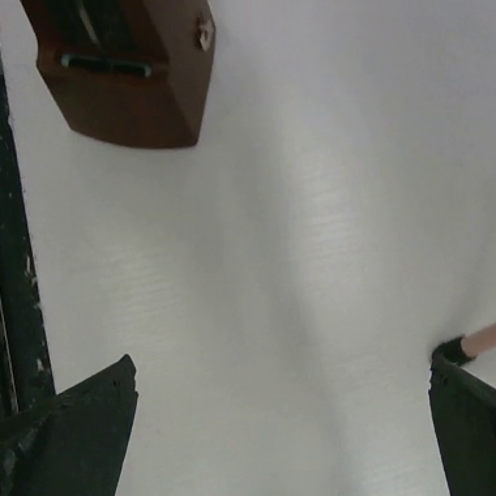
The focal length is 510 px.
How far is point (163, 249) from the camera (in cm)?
34.9
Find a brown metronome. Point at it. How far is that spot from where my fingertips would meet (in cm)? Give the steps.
Where the fingertips would meet: at (281, 374), depth ≈ 14.9 cm
Brown metronome: at (125, 56), depth ≈ 29.1 cm
Forward = object depth - fingertip depth = 29.1 - 14.9 = 14.2 cm
Right of the fingertips ≈ -9.5 cm
Down from the fingertips ≈ -16.3 cm
Distance = sqrt(forward^2 + right^2 + down^2) = sqrt(14.2^2 + (-9.5)^2 + (-16.3)^2) = 23.6 cm
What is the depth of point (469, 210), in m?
0.35
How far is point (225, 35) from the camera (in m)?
0.37
